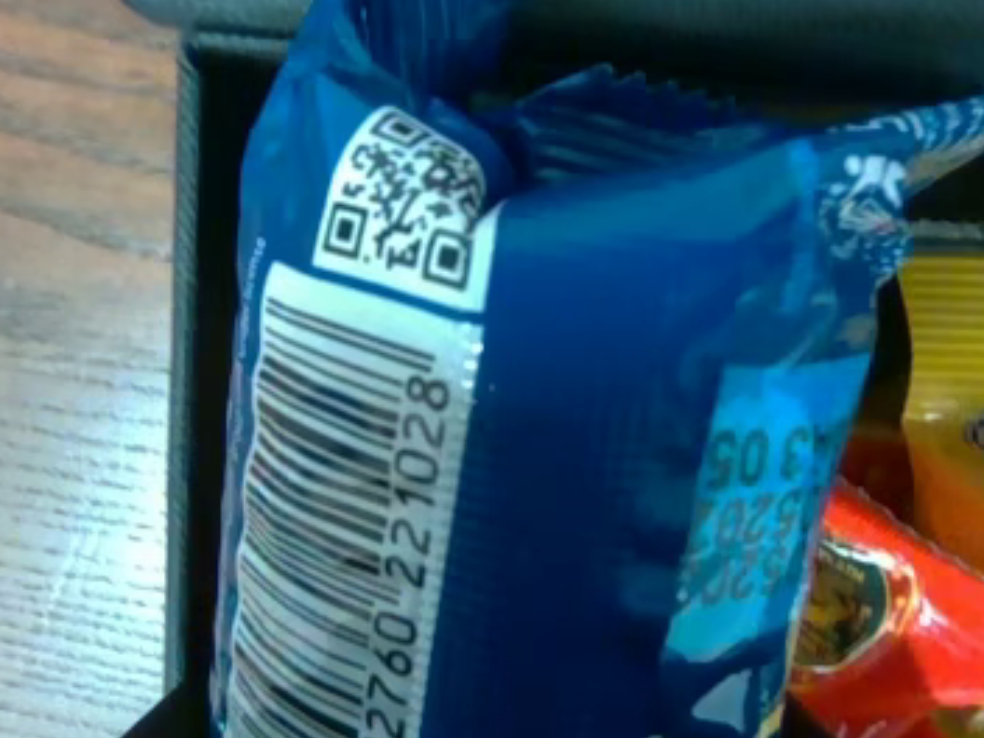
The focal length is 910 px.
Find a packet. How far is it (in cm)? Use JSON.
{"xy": [563, 275], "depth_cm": 5.5}
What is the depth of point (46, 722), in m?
0.187
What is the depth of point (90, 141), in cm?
15.8
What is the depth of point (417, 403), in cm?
5.8
